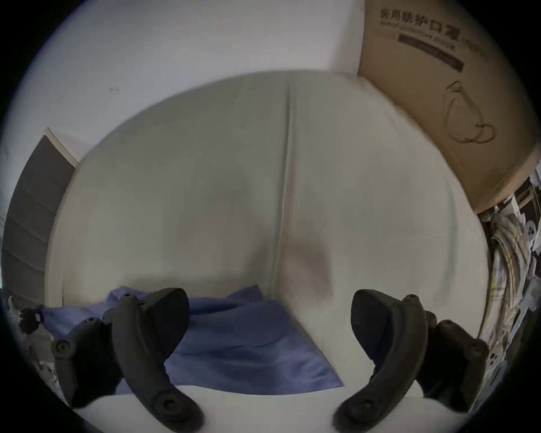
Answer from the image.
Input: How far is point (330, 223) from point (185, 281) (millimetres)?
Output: 149
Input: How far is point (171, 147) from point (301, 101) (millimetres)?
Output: 252
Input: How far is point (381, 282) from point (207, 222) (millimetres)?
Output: 179
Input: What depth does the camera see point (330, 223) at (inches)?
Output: 5.7
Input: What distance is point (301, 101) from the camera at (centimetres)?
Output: 25.0
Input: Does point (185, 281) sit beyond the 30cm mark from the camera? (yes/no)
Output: no
